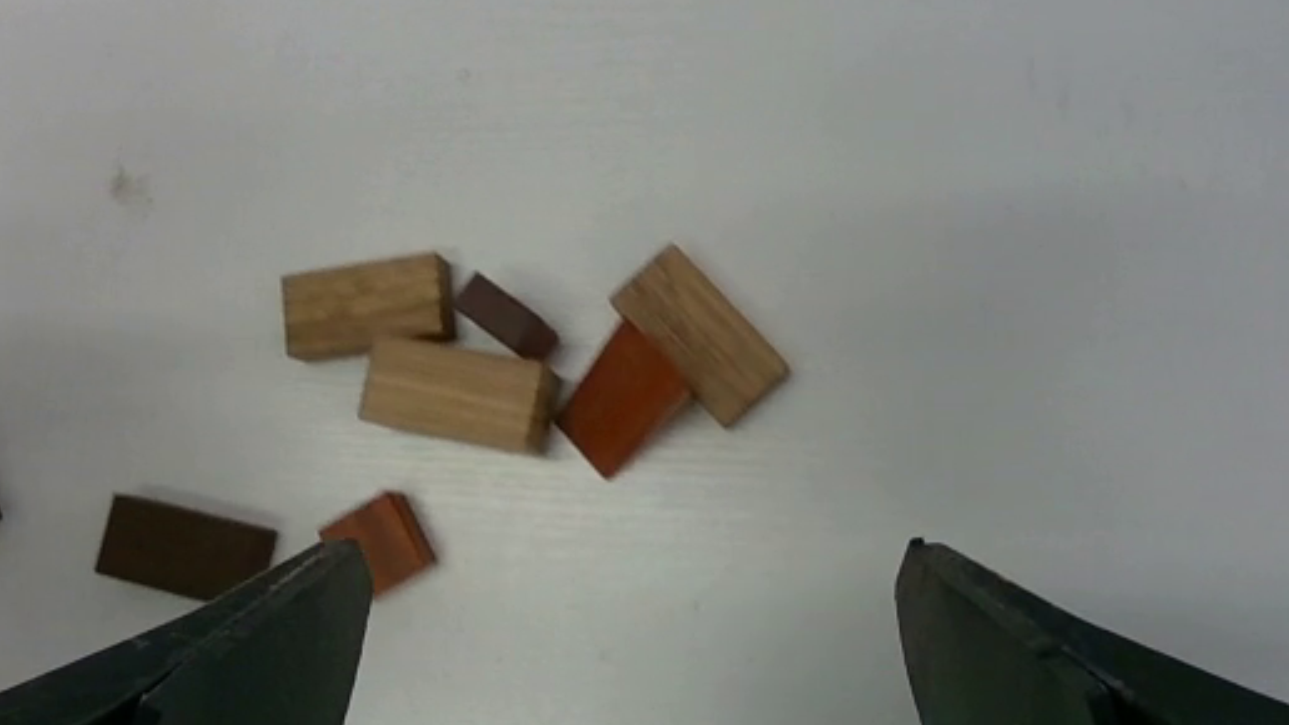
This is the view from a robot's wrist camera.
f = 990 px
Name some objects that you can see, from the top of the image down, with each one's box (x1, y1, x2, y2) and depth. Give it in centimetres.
light brown wooden block: [612, 245, 789, 425]; 32.8 cm
light brown wooden block: [282, 252, 455, 360]; 34.8 cm
reddish brown wooden block: [455, 272, 560, 360]; 32.6 cm
reddish brown wooden block: [557, 322, 692, 478]; 31.6 cm
light brown wooden block: [360, 338, 557, 452]; 32.5 cm
reddish brown wooden block: [320, 492, 435, 595]; 33.5 cm
dark brown wooden block: [95, 495, 277, 600]; 34.9 cm

